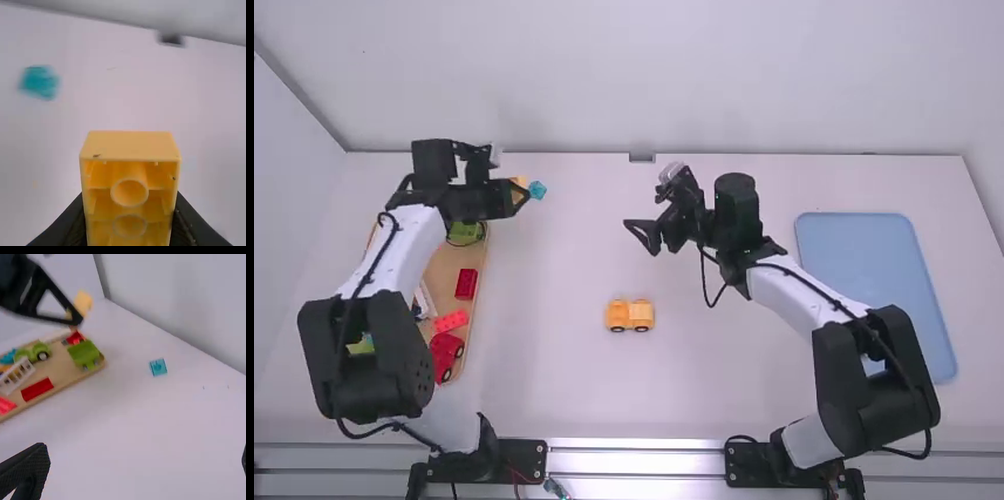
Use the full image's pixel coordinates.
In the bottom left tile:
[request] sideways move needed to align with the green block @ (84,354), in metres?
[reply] left: 0.144 metres
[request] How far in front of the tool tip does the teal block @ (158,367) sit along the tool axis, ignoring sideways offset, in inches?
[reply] 13.7 inches
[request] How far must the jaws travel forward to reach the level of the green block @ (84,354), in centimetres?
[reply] 39.1 centimetres
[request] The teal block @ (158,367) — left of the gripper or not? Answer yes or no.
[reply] no
